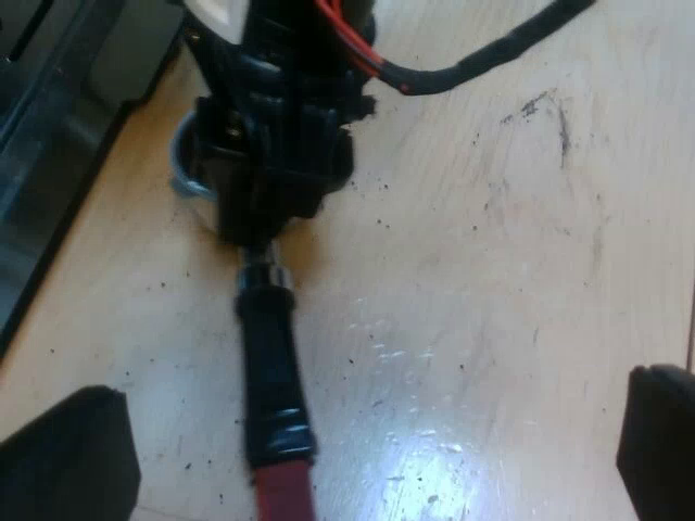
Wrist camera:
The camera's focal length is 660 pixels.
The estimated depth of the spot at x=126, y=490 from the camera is 0.116 m.
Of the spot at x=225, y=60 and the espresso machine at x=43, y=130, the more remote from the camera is the espresso machine at x=43, y=130.
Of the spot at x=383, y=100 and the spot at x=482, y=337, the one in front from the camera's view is the spot at x=482, y=337.
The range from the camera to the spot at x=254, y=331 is 0.278 m.
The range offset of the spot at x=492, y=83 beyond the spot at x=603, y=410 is 0.068 m.
